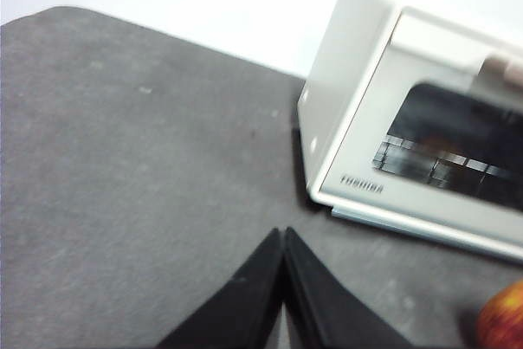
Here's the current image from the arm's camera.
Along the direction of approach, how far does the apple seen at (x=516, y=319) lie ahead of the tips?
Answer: Roughly 0.109 m ahead of the tips.
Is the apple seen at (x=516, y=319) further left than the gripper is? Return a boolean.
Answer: false
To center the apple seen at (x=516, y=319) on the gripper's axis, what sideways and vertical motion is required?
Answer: Go 0.161 m right and 0.140 m down.
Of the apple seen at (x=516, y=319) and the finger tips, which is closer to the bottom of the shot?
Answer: The apple seen at (x=516, y=319) is closer to the bottom edge than the finger tips.
